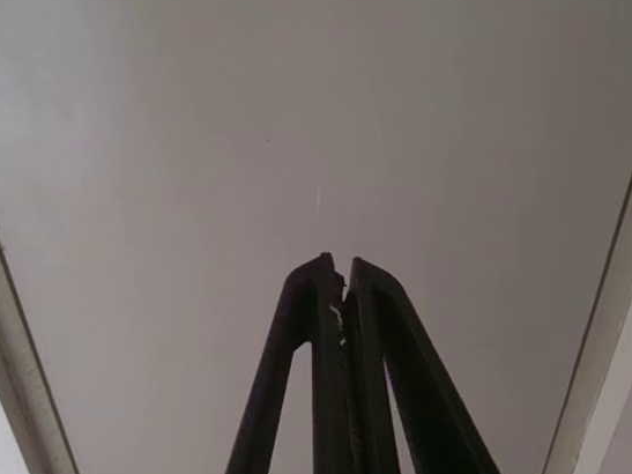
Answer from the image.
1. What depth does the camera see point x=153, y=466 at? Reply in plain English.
The depth of point x=153, y=466 is 77.2 centimeters.
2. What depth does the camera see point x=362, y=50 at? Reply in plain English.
The depth of point x=362, y=50 is 53.1 centimeters.
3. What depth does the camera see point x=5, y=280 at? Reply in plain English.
The depth of point x=5, y=280 is 62.1 centimeters.
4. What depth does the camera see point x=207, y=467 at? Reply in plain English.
The depth of point x=207, y=467 is 77.7 centimeters.
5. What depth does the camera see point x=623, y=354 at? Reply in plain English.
The depth of point x=623, y=354 is 69.1 centimeters.
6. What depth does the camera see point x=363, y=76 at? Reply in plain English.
The depth of point x=363, y=76 is 54.2 centimeters.
